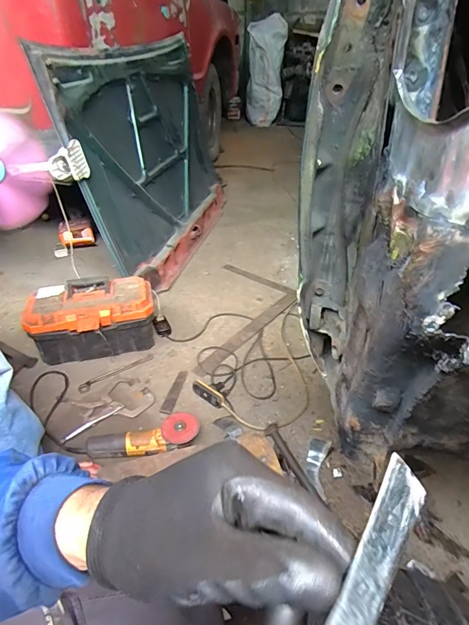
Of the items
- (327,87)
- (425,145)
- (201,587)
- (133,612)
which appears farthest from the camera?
(133,612)

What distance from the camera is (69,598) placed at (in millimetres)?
495

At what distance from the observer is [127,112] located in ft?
5.104

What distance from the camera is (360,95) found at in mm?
435

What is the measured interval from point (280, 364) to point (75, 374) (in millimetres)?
698

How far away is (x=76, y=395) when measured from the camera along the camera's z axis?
1195 mm

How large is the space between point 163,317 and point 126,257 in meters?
0.286

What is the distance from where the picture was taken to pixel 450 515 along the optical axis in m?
0.871

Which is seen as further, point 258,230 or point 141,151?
point 258,230

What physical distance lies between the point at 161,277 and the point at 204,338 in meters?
0.368

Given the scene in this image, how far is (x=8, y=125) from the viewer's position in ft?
4.484

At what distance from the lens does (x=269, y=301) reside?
1.626 meters

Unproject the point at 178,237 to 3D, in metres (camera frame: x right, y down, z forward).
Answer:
(-0.264, -0.357, 1.859)

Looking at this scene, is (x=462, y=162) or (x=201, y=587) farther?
(x=462, y=162)

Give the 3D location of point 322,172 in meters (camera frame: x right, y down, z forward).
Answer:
(0.110, -0.174, 0.487)

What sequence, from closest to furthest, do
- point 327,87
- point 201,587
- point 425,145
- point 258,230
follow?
point 201,587 < point 425,145 < point 327,87 < point 258,230

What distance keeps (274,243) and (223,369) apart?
1.117m

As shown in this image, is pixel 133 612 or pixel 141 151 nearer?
pixel 133 612

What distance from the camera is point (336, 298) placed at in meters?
0.588

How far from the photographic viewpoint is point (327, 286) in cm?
58.0

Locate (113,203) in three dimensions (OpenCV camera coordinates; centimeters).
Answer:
(-46.3, -41.6, 149.3)

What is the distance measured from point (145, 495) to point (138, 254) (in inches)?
57.25

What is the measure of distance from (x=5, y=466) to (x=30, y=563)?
0.275 feet
